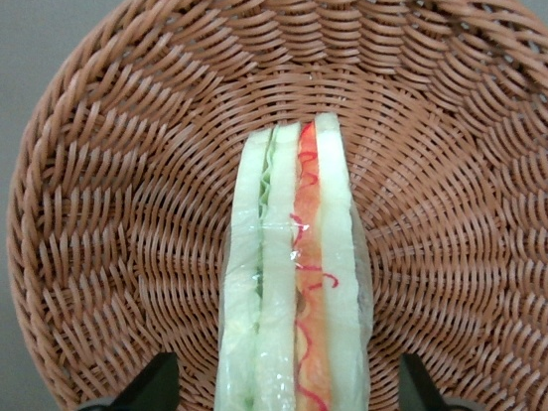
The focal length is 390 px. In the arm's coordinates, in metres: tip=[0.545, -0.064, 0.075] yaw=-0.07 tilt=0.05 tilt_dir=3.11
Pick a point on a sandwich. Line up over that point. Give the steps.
Sandwich: pixel (293, 322)
Going straight down, the gripper lands at: (291, 360)
Gap right in the image ≈ 0.005 m
Gap up in the image ≈ 0.028 m
Image right, in the arm's axes = (cos(yaw), sin(yaw)) = (cos(-0.07), sin(-0.07)) = (0.998, -0.070)
Image up, in the arm's axes = (-sin(yaw), cos(yaw)) = (0.070, 0.998)
Move = gap right × image right + gap up × image up = 0.005 × (0.998, -0.070) + 0.028 × (0.070, 0.998) = (0.007, 0.028) m
Target = tip + move = (0.545, -0.064) + (0.007, 0.028) = (0.552, -0.036) m
Length of the move = √(0.007² + 0.028²) = 0.029 m
Lined up already (within 0.02 m)? 0.029 ≥ 0.02, so no
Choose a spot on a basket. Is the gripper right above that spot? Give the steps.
Basket: pixel (477, 193)
Going straight down, the gripper lands at: (291, 360)
Gap right in the image ≈ 0.095 m
Gap up in the image ≈ 0.067 m
Image right, in the arm's axes = (cos(yaw), sin(yaw)) = (cos(-0.07), sin(-0.07)) = (0.998, -0.070)
Image up, in the arm's axes = (-sin(yaw), cos(yaw)) = (0.070, 0.998)
Move = gap right × image right + gap up × image up = 0.095 × (0.998, -0.070) + 0.067 × (0.070, 0.998) = (0.100, 0.060) m
Target = tip + move = (0.545, -0.064) + (0.100, 0.060) = (0.645, -0.004) m
Length of the move = √(0.100² + 0.060²) = 0.117 m
Lined up (within 0.02 m)? 0.117 ≥ 0.02, so no
